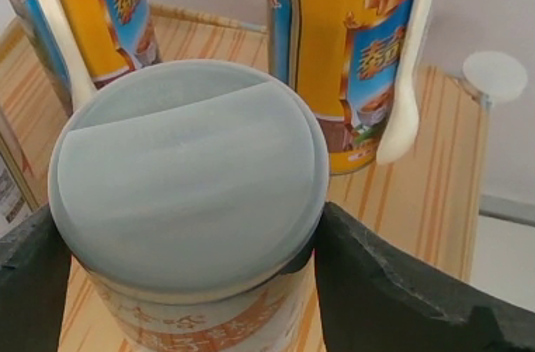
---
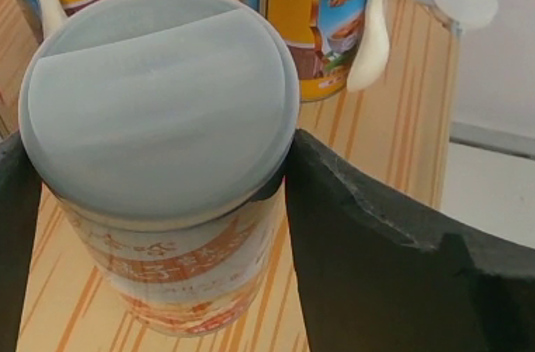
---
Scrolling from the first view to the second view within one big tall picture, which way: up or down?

down

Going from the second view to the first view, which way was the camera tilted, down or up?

up

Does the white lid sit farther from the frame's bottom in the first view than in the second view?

no

